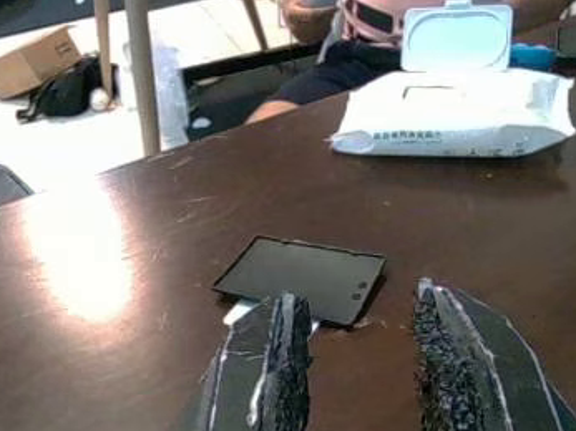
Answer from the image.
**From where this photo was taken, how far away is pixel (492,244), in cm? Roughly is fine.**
39

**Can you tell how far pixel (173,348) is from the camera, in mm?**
352

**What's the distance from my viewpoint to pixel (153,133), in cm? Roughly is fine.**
141

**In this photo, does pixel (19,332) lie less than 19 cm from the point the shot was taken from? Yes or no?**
no

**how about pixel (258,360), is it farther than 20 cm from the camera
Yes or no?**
no

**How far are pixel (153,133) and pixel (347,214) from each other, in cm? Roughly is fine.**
104

